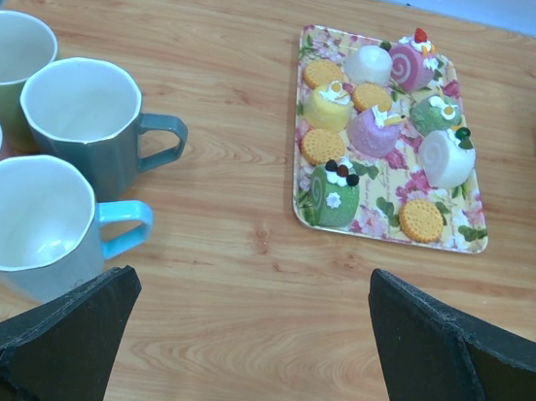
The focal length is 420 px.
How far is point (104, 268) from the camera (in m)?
0.369
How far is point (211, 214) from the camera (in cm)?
41.2
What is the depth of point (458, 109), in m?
0.493
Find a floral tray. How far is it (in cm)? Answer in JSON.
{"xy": [394, 180], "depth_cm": 46.6}
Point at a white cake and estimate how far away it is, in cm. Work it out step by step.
Pixel: (369, 64)
Opposite edges: (345, 63), (391, 66)
Span in pixels = √((391 − 345)² + (66 − 63)²) = 46 px
True span ≈ 5.6 cm
Depth = focal length × true span / span in pixels = 420 × 5.6 / 46 = 51.1 cm
